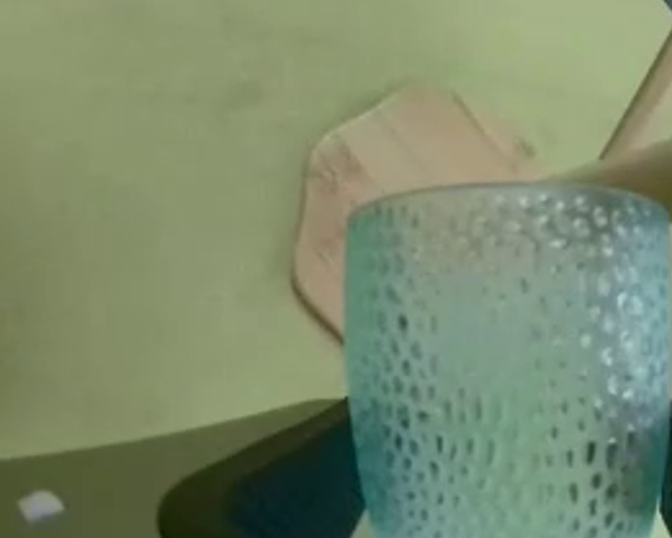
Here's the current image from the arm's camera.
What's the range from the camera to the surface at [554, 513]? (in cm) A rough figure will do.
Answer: 6 centimeters.
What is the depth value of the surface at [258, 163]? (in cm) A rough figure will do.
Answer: 20 centimeters or so.
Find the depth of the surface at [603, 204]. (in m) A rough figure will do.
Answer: It's 0.05 meters away.
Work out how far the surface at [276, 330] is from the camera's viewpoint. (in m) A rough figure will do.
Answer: The camera is 0.20 meters from the surface at [276, 330].
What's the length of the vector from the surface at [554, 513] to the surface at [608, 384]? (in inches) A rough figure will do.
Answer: I'd say 1 inch.
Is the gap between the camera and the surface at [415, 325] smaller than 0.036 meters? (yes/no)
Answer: No
